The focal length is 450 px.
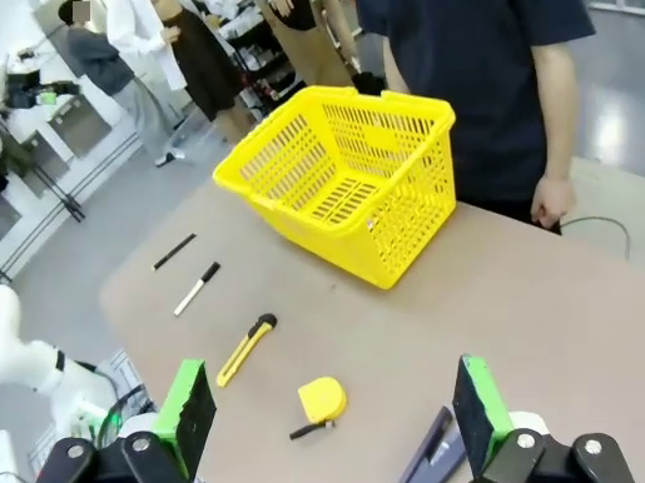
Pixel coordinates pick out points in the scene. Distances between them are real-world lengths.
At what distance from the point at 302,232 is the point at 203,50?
73.48 inches

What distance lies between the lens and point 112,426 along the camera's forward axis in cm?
90.9

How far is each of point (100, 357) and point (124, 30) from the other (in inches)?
70.31

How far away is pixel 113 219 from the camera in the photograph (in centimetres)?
344.2

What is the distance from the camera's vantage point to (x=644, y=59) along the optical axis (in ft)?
6.65

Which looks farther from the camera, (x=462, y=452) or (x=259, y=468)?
(x=259, y=468)

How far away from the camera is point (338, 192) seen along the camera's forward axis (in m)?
0.88

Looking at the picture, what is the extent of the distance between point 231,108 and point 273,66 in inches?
32.05

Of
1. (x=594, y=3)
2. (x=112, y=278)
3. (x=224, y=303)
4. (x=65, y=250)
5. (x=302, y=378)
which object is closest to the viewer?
(x=302, y=378)

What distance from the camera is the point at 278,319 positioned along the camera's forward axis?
0.74 meters

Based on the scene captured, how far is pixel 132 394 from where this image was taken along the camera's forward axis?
0.95 m

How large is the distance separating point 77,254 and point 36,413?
1457 mm

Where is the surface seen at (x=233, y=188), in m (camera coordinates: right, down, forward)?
(-0.140, -0.083, 0.705)

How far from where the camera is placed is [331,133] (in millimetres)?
854

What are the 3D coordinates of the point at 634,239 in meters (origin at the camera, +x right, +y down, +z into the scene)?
(1.196, 0.002, 1.463)

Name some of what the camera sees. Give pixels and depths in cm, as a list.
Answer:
- basket (403, 237): 63.7 cm
- knife (247, 349): 71.8 cm

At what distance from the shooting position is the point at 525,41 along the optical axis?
650 millimetres

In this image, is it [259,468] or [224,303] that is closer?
[259,468]
